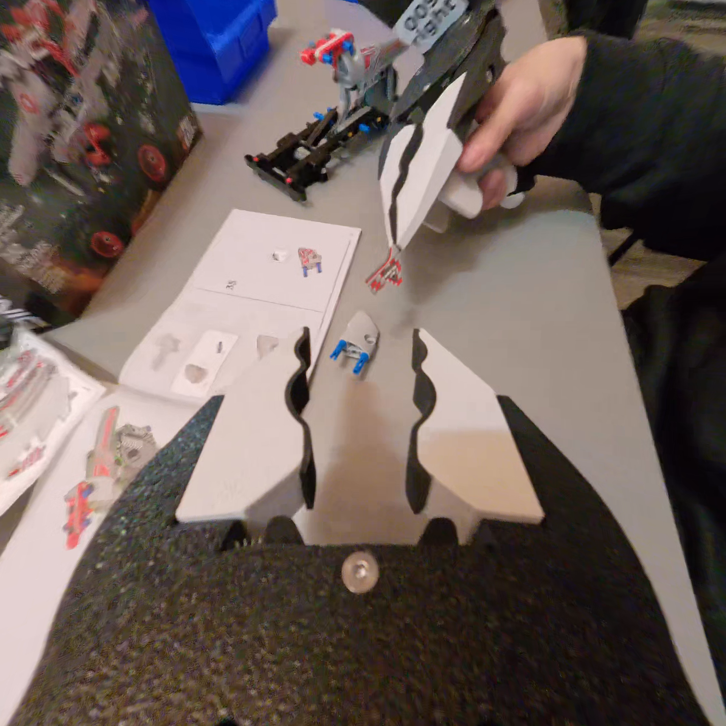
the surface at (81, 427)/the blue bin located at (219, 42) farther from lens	the blue bin located at (219, 42)
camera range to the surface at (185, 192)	31 centimetres
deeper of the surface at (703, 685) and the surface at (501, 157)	the surface at (501, 157)
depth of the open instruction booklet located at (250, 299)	25 centimetres
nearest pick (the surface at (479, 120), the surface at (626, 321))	the surface at (479, 120)
